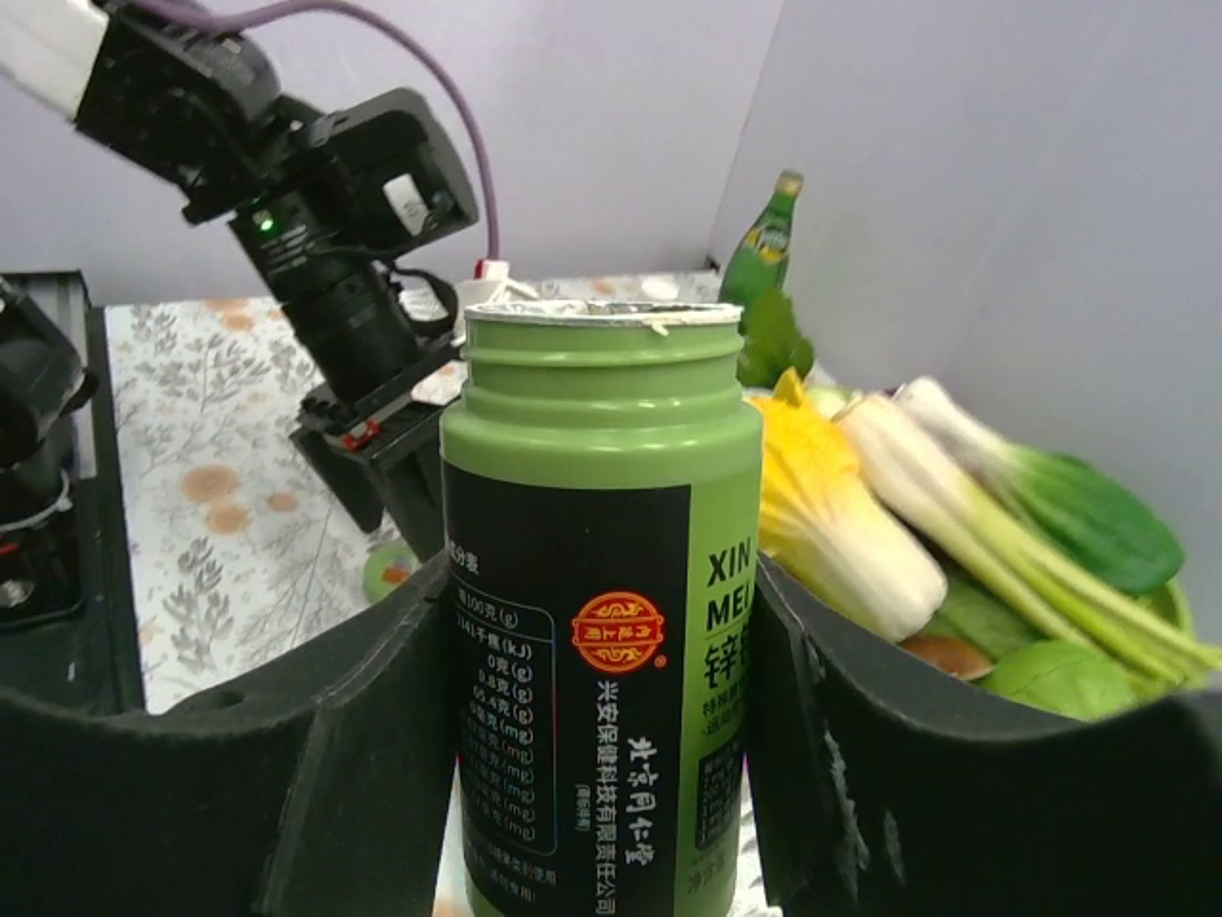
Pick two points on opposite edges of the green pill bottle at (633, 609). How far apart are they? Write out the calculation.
Physical span: about 4.4 cm
Edges: (451, 609), (749, 609)
Apparent span = 749 - 451 = 298 px
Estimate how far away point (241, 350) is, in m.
0.672
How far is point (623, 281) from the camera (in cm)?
94.2
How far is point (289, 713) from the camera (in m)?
0.068
